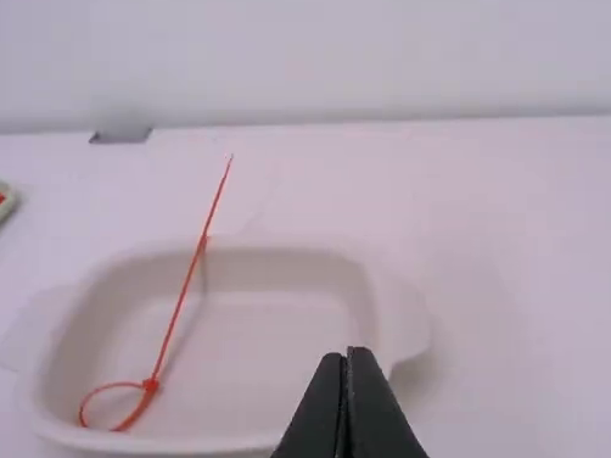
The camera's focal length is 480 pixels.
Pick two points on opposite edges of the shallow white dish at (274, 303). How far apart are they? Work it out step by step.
Real size ≈ 23.9 cm
Opposite edges: (1, 344), (429, 344)
Size in pixels = 429 - 1 = 428 px
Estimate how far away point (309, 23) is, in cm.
51.6
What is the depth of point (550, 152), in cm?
49.7
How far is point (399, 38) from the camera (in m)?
0.528
